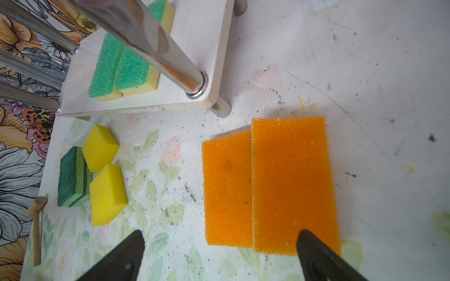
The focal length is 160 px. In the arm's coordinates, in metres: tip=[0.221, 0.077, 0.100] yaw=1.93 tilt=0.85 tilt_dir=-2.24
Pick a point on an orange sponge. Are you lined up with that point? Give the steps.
Orange sponge: pixel (227, 151)
Spot straight below the gripper: (251, 221)
Gap right in the image ≈ -0.032 m
Gap up in the image ≈ 0.068 m
Image right, in the arm's axes = (cos(yaw), sin(yaw)) = (cos(1.93), sin(1.93)) = (-0.352, 0.936)
Image up, in the arm's axes = (-sin(yaw), cos(yaw)) = (-0.936, -0.352)
Move = gap right · image right + gap up · image up = -0.032 · (-0.352, 0.936) + 0.068 · (-0.936, -0.352) = (-0.052, -0.054) m
Target = tip + move = (0.221, 0.077) + (-0.052, -0.054) = (0.169, 0.023) m
Distance to move = √((-0.052)² + (-0.054)²) = 0.075 m
Lined up (within 0.02 m)? 0.075 ≥ 0.02, so no
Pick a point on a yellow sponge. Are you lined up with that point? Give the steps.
Yellow sponge: pixel (108, 194)
Spot straight below the gripper: (251, 221)
Gap right in the image ≈ -0.272 m
Gap up in the image ≈ 0.019 m
Image right, in the arm's axes = (cos(yaw), sin(yaw)) = (cos(1.93), sin(1.93)) = (-0.352, 0.936)
Image up, in the arm's axes = (-sin(yaw), cos(yaw)) = (-0.936, -0.352)
Move = gap right · image right + gap up · image up = -0.272 · (-0.352, 0.936) + 0.019 · (-0.936, -0.352) = (0.078, -0.261) m
Target = tip + move = (0.221, 0.077) + (0.078, -0.261) = (0.299, -0.184) m
Distance to move = √(0.078² + (-0.261)²) = 0.272 m
Lined up (within 0.02 m)? 0.272 ≥ 0.02, so no
